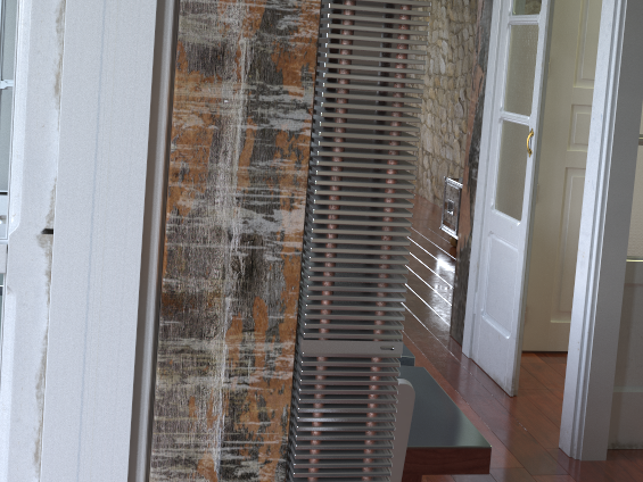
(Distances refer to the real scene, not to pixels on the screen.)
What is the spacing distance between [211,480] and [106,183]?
1.16 feet

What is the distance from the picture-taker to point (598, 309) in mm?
3629

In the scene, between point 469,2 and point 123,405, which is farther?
point 469,2

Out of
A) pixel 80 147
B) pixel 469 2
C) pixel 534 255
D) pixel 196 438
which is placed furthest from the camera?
pixel 469 2

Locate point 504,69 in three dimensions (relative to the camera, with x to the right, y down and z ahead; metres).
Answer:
(0.83, -0.77, 4.51)

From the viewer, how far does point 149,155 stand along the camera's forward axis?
3.60 ft

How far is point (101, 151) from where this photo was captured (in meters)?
1.07

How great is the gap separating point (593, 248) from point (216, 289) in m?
2.72

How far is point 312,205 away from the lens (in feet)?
3.67

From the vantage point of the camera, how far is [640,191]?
369cm

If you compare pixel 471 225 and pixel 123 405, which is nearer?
pixel 123 405

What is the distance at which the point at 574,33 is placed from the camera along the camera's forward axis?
4711 mm

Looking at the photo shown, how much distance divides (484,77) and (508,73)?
314mm

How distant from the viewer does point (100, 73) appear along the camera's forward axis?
106cm

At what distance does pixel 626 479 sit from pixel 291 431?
2.73m

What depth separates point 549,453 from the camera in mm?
3781

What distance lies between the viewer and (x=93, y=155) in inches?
42.2

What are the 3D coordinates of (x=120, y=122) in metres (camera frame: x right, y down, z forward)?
(-0.22, -0.13, 1.07)

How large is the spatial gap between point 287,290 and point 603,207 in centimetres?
265

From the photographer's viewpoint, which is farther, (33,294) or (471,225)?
(471,225)

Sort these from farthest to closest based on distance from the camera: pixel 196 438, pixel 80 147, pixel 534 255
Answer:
pixel 534 255, pixel 196 438, pixel 80 147

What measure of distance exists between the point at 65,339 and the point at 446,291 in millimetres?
5137

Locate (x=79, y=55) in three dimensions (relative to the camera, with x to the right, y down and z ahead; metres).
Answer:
(-0.26, -0.20, 1.05)
